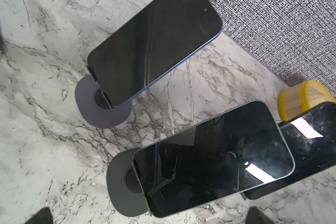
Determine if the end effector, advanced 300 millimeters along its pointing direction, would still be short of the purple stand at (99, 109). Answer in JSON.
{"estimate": false}
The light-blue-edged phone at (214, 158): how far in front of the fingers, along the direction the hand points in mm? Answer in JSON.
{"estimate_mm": 85}
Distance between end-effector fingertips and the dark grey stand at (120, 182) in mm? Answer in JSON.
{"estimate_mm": 172}
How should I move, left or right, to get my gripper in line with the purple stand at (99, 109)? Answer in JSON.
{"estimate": "left"}
